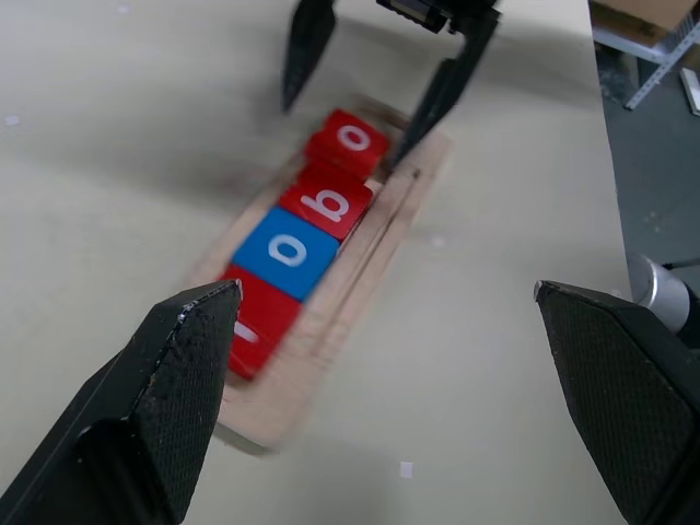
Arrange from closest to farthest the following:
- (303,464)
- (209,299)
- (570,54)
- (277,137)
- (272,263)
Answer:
(209,299) < (303,464) < (272,263) < (277,137) < (570,54)

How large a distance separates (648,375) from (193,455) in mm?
74

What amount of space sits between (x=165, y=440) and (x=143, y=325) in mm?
20

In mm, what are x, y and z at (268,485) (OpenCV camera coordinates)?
(-24, 66, 127)

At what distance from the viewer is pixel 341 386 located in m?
0.15

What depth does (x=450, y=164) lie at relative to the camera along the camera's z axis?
0.21m

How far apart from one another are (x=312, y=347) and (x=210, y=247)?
0.184 feet

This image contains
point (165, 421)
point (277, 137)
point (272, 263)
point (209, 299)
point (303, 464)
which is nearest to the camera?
point (165, 421)

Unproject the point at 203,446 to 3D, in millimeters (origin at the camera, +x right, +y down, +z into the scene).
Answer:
(-26, 33, 78)

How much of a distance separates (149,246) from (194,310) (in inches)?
3.89

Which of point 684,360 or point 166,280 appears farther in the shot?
point 166,280

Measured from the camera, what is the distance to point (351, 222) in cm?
17.6

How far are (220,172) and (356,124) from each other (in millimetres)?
65

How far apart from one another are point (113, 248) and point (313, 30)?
4.82 inches

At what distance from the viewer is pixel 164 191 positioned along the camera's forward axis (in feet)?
0.57

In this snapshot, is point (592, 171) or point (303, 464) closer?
point (303, 464)

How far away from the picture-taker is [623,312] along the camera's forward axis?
75 millimetres

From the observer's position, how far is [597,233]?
0.21 meters

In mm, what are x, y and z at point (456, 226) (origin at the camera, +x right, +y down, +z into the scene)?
(48, -17, 193)

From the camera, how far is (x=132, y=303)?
0.15 metres

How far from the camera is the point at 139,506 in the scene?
0.06m

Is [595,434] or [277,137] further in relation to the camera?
[277,137]

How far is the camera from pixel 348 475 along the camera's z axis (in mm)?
133
